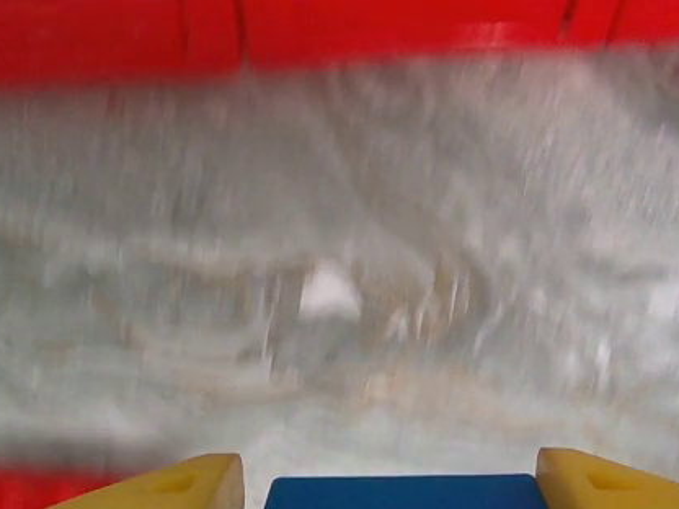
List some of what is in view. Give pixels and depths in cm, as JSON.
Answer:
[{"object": "red tray", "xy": [43, 26], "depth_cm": 18.4}]

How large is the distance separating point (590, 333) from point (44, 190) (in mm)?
200

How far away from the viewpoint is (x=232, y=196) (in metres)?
0.226

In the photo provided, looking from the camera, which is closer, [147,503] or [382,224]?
[147,503]

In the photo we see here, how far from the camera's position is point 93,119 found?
0.224 metres

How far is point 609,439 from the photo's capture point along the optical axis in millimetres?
231

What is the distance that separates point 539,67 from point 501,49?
3.9 cm

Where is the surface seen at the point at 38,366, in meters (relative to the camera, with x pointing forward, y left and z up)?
(0.215, 0.099, -0.037)

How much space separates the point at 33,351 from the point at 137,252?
0.046 metres

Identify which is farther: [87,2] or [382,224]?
[382,224]

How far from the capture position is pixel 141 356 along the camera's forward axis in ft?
0.717

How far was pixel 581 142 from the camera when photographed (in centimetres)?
24.0

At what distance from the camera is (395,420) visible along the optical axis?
0.736ft

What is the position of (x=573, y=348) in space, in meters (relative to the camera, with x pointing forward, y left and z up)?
(0.233, -0.087, -0.035)

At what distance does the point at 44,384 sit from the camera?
0.705 ft

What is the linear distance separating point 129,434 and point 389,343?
0.092 metres

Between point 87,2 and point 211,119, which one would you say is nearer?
point 87,2

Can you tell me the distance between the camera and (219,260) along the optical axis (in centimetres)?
22.4
